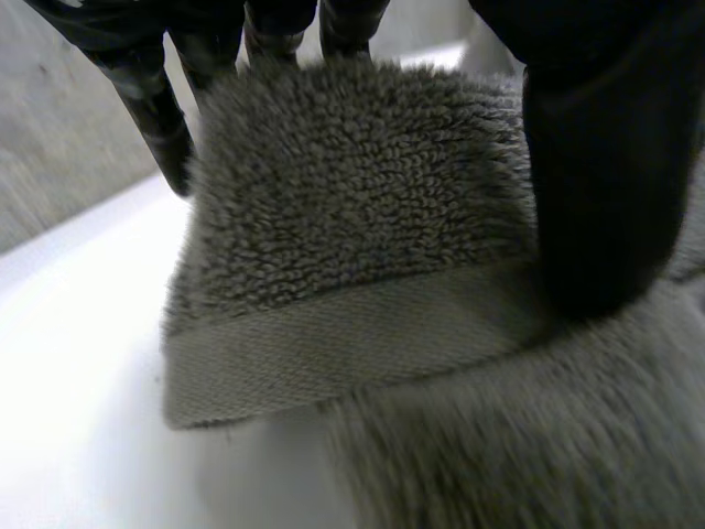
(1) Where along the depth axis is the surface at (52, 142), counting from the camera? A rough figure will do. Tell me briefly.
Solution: The scene depth at the surface at (52, 142) is 49 cm.
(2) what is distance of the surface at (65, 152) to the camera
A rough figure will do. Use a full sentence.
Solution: The surface at (65, 152) lies at roughly 50 cm from the camera.
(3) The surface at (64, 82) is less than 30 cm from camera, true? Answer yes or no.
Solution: no
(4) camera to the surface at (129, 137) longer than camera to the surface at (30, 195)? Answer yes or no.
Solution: yes
